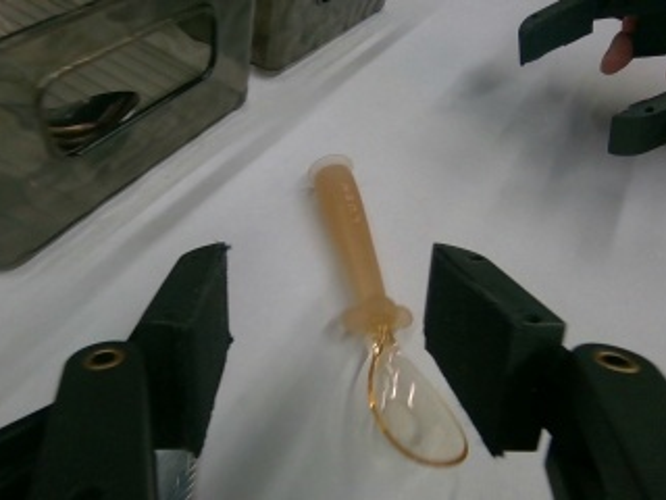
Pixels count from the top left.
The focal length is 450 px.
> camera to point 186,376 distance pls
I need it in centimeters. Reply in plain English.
Seen from the camera, point 186,376 lies at a depth of 7.0 cm.
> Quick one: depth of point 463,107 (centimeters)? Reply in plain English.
Along the camera's viewing axis, point 463,107 is 28.0 cm out.
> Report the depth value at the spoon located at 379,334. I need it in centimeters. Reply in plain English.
In camera coordinates, the spoon located at 379,334 has a depth of 16.3 cm.
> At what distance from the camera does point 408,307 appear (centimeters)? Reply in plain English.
The depth of point 408,307 is 18.2 cm.
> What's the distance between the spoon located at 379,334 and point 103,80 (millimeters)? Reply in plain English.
Going straight from the spoon located at 379,334 to point 103,80 covers 185 mm.
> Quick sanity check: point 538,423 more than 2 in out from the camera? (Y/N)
Y
